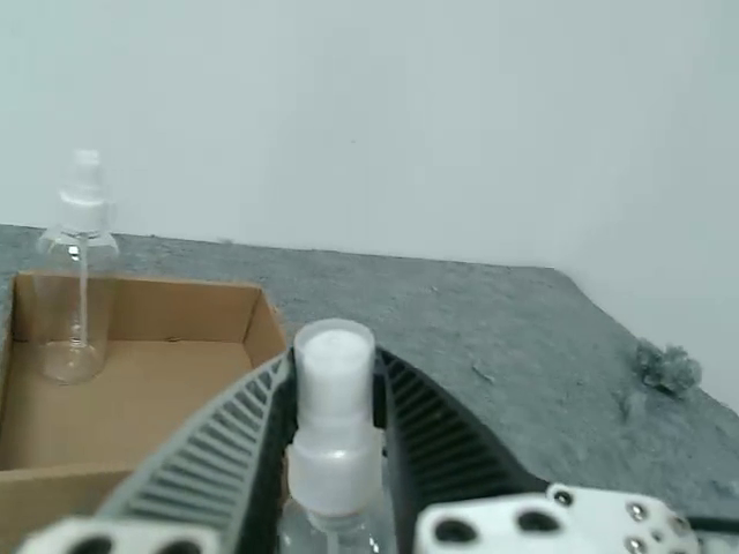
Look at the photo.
Which one is closer to the lens, the surface at (404, 223) or the surface at (300, 502), in this image? Answer: The surface at (300, 502) is closer.
how about the surface at (424, 19), is it farther than 0.2 meters from the camera Answer: yes
Depth-wise, which is further back, the surface at (607, 305) or the surface at (484, 516)? Answer: My answer is the surface at (607, 305).
Which object, the surface at (609, 366) or the surface at (299, 281), has more distance to the camera? Answer: Looks like the surface at (609, 366).
If you stretched a string from the surface at (404, 223) straight to the surface at (609, 366), how long would it be? Answer: They're about 0.30 meters apart.
